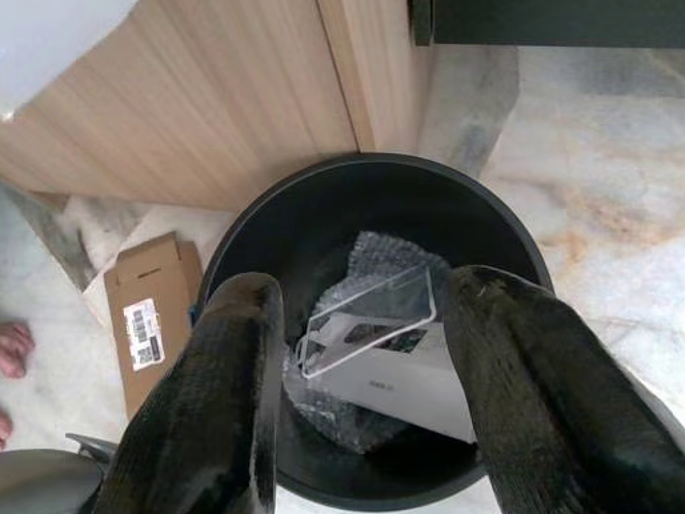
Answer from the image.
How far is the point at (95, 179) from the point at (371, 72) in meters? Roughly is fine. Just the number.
0.49
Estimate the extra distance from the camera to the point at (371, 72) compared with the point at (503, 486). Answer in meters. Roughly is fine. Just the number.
0.34
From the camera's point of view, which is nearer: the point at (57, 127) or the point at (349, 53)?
point at (349, 53)
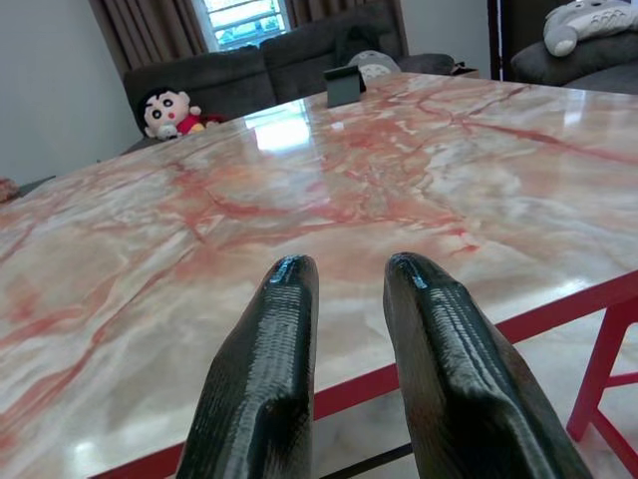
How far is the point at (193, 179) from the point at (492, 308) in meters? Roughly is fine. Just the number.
0.48
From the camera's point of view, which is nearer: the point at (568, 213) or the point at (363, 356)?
point at (363, 356)
